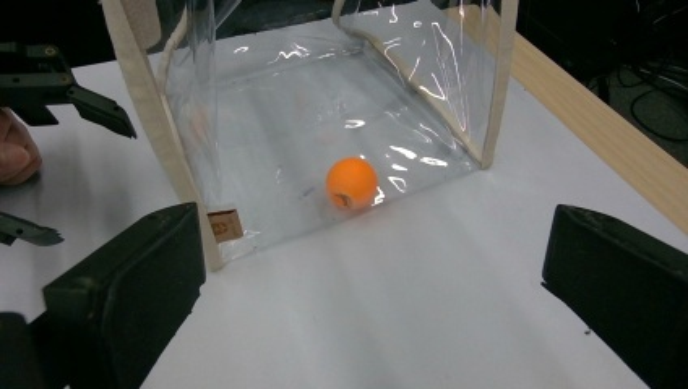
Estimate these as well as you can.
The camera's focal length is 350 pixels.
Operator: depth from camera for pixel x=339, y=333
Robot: 23.1 cm.
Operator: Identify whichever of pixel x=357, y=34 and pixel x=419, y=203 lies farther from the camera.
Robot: Pixel x=357, y=34.
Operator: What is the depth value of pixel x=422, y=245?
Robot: 26.9 cm.
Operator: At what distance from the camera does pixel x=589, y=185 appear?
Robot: 30.7 cm.
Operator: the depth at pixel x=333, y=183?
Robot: 27.5 cm.
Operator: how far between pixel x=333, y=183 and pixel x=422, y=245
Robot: 8.3 cm.
